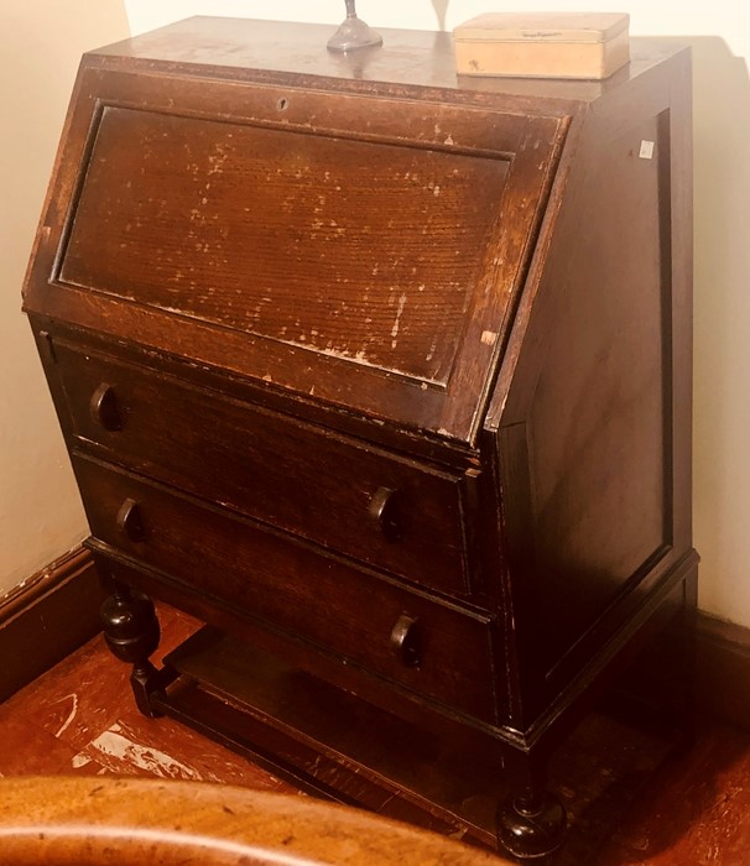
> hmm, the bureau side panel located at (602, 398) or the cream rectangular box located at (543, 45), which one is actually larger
The bureau side panel.
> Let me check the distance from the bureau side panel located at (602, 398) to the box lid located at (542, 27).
Approximately 44 cm.
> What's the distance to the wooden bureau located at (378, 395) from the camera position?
Approximately 194 cm.
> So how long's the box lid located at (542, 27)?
Approximately 20 cm.
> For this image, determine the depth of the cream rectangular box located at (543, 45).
Approximately 195 cm.
